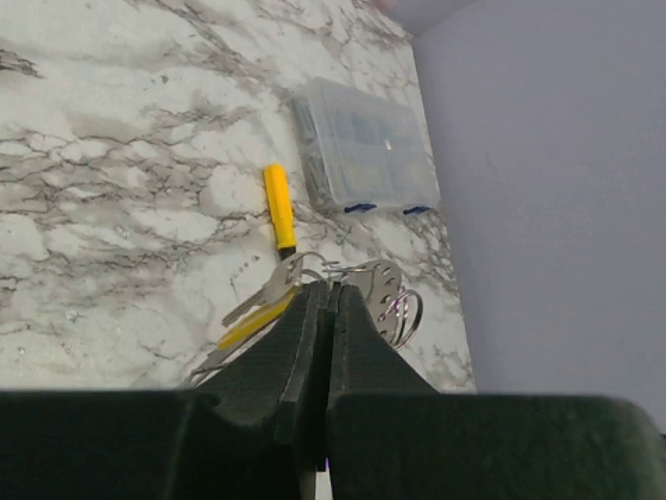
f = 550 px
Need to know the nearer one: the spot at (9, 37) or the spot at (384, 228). spot at (9, 37)
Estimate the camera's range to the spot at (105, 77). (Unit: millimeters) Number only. 409
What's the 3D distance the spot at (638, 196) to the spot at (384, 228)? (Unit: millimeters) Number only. 317
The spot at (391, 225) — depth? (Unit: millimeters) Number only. 667
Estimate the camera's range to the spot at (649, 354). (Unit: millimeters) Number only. 624
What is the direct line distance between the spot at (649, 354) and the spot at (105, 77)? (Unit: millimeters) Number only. 633
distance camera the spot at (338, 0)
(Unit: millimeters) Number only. 721
